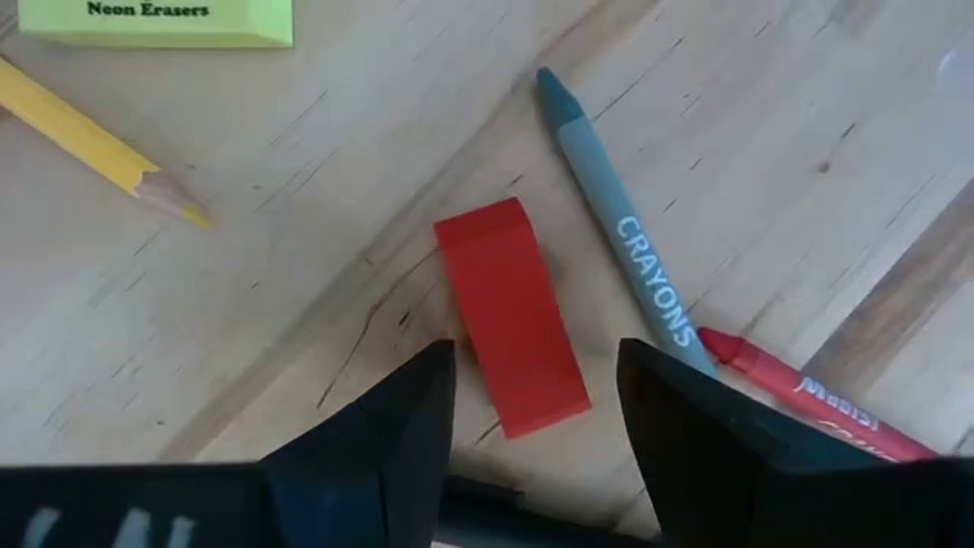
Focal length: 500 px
Input: Report fingertip-to-red eraser at pixel x=489, y=244 range. Use a full sentence.
Output: Right now, the red eraser at pixel x=489, y=244 is 1.1 inches from the gripper tips.
Input: What is the distance that the fingertips are from the red stick at pixel x=854, y=425? Use a full sentence.
Output: The Euclidean distance from the gripper fingertips to the red stick at pixel x=854, y=425 is 3.1 inches.
Input: How much must you move, and which ways, to put your fingers on the blue pen at pixel x=667, y=318? Use a full sentence.
Output: The fingertips will meet the blue pen at pixel x=667, y=318 after a gripper-frame move of 1.1 inches right, 0.3 inches up and 0.3 inches forward.
